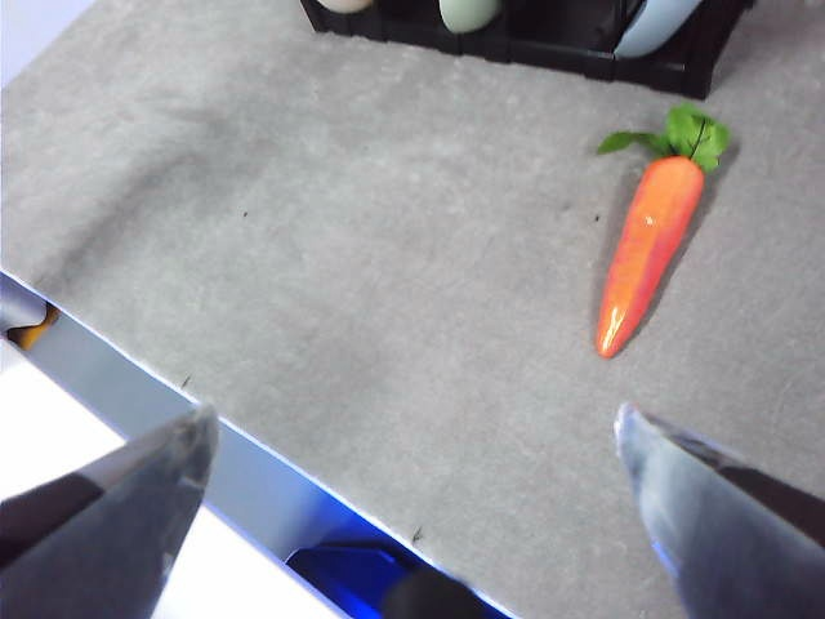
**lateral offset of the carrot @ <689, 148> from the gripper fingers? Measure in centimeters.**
From here, 17.9 cm to the right.

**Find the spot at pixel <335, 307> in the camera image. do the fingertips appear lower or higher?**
In the camera image, the fingertips appear lower than the spot at pixel <335, 307>.

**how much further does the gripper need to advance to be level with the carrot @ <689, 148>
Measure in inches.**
11.3 in from the fingertips.

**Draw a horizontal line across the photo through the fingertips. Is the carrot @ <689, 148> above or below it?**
The carrot @ <689, 148> appears above the fingertips in the photo.

